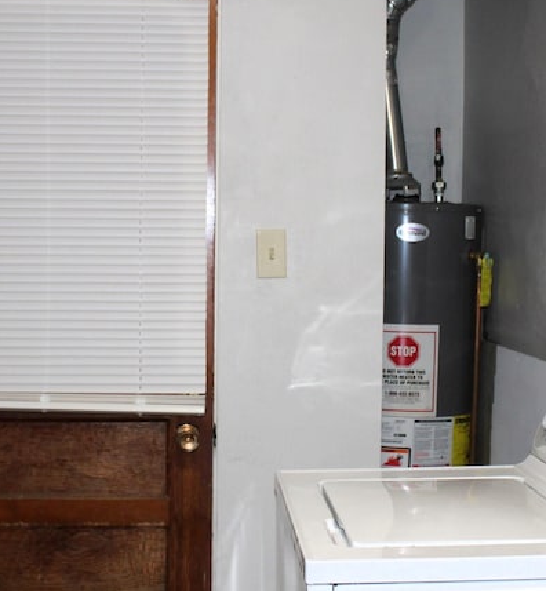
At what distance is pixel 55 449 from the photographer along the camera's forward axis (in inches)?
112

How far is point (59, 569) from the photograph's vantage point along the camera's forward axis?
2834 mm

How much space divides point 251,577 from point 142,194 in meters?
1.08

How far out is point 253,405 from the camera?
2.82m

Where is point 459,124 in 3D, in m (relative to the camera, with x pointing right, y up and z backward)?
(0.70, 0.64, -3.87)

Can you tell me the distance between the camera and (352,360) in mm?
2817

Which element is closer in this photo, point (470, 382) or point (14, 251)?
point (14, 251)

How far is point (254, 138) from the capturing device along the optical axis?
278 cm

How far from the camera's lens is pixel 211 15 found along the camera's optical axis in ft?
9.11

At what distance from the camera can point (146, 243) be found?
9.17ft

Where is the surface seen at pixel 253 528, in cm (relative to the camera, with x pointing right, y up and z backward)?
(-5, -63, -281)

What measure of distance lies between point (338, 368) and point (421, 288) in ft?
2.05

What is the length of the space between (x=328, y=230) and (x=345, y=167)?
18 cm

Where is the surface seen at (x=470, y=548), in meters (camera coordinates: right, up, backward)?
(0.35, -0.45, -1.81)

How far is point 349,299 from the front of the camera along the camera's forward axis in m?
2.81

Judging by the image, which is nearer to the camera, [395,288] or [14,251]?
[14,251]

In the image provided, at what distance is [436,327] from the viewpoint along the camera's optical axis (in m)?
3.32

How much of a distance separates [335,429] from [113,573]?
73cm

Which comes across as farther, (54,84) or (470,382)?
(470,382)

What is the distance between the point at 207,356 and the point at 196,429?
0.20 m
